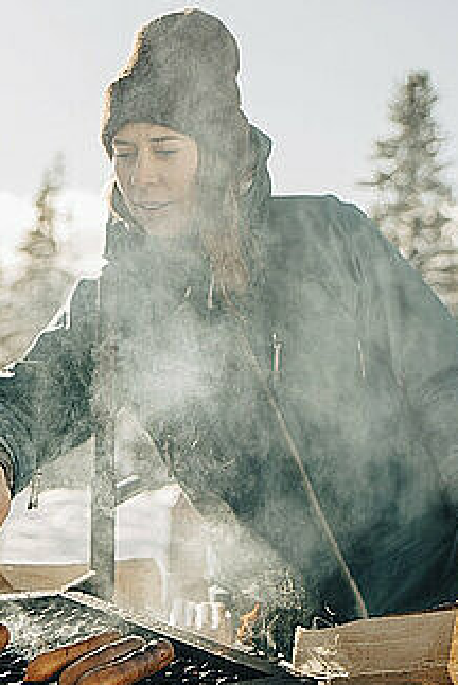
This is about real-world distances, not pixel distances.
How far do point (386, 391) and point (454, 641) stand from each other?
0.91 metres

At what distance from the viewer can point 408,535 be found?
294 cm

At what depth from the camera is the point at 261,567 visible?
3.05 m

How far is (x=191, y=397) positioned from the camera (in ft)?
10.0

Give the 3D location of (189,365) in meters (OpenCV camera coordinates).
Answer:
(-0.12, 0.07, 3.09)

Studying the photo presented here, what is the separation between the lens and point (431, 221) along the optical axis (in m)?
24.8

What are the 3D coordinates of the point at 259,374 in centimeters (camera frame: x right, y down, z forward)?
(9, 9, 296)

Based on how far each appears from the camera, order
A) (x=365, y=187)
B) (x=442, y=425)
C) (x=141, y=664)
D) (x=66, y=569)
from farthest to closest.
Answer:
(x=365, y=187) → (x=66, y=569) → (x=442, y=425) → (x=141, y=664)

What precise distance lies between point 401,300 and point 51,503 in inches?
481

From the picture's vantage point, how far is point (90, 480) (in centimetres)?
316

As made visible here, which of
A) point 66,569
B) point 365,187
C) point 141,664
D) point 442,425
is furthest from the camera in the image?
point 365,187

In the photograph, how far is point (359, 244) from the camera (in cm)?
299

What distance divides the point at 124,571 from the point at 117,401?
1287 millimetres

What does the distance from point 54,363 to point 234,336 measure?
0.54 m

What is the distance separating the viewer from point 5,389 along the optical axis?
287 cm

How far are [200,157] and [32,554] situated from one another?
9.10 meters

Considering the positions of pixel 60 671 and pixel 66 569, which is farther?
pixel 66 569

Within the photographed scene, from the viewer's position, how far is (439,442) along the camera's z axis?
2.85 meters

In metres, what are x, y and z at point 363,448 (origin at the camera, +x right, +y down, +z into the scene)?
(0.38, 0.30, 2.97)

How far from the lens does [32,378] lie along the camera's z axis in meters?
2.95

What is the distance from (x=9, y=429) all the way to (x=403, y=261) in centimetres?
121

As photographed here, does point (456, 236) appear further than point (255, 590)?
Yes

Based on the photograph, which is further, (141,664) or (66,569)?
(66,569)
